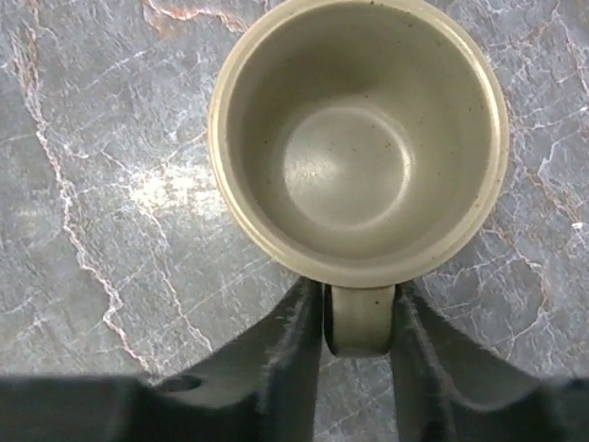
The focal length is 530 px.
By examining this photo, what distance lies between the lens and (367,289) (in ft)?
0.402

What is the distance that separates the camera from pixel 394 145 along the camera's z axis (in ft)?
0.464

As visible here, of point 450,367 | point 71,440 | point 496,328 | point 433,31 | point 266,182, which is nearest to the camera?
point 71,440

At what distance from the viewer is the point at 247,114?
122mm

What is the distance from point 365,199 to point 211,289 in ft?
0.182

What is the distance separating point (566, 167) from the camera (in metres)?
0.167

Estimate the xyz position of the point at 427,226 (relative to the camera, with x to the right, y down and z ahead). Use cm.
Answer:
(3.2, 0.1, 12.4)

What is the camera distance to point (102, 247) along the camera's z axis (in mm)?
165

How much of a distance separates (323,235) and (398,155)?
0.030m

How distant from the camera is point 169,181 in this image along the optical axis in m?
0.167

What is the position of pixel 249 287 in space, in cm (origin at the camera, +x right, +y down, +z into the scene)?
(-1.3, 2.0, 16.4)

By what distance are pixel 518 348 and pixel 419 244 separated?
7.2 cm

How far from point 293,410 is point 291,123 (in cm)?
7.7

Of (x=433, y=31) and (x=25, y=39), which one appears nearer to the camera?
(x=433, y=31)

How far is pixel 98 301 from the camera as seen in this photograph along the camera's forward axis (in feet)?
0.538

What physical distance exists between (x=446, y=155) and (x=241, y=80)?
2.04 inches

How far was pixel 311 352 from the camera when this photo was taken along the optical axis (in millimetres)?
117

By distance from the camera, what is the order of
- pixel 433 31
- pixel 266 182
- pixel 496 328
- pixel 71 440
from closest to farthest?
1. pixel 71 440
2. pixel 433 31
3. pixel 266 182
4. pixel 496 328

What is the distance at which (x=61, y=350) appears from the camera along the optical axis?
0.163 m

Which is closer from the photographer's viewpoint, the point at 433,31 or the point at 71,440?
the point at 71,440

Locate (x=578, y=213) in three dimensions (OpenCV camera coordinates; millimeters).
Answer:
(95, -3, 166)

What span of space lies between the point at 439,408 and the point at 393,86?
90 mm

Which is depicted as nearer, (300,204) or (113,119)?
(300,204)
